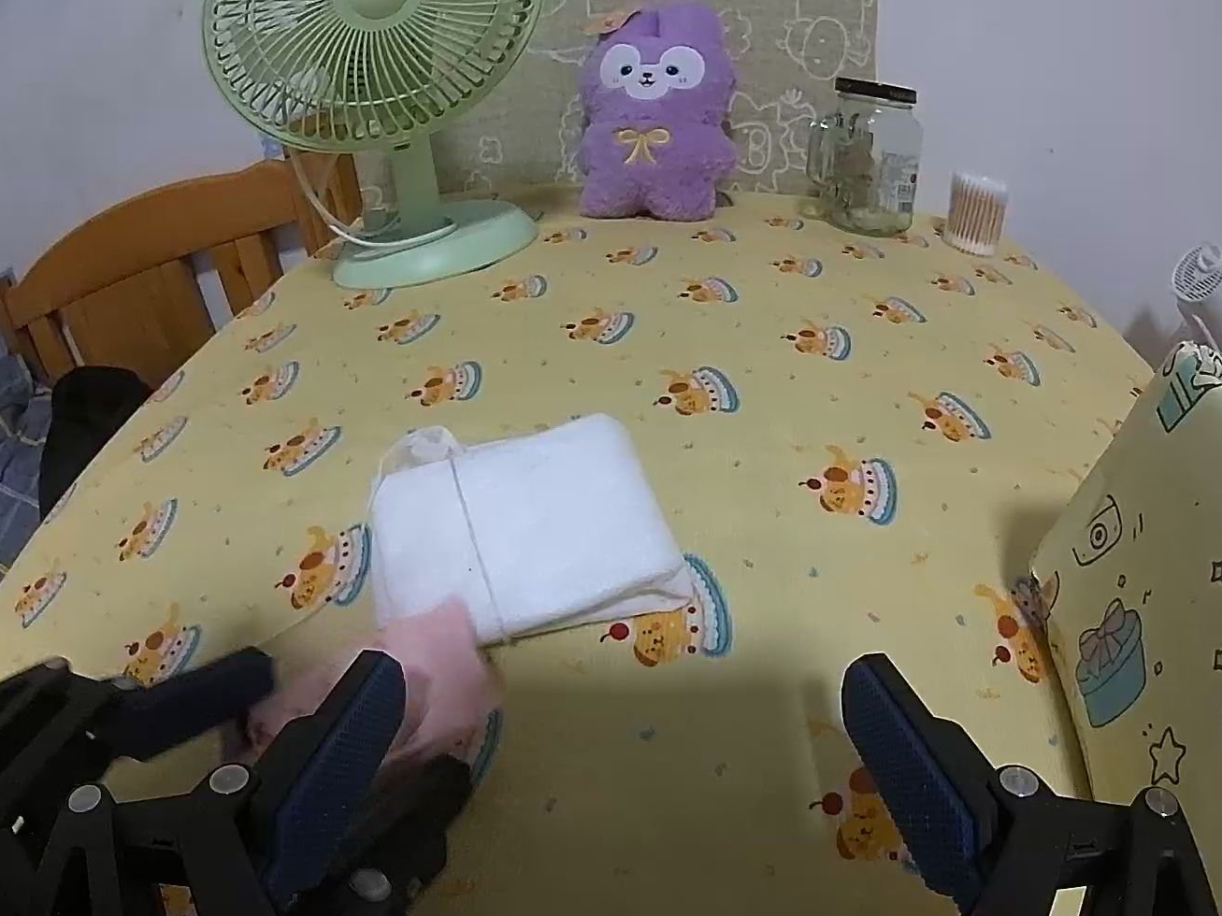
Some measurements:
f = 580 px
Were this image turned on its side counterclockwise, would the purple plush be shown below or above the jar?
below
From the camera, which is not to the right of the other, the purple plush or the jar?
the purple plush
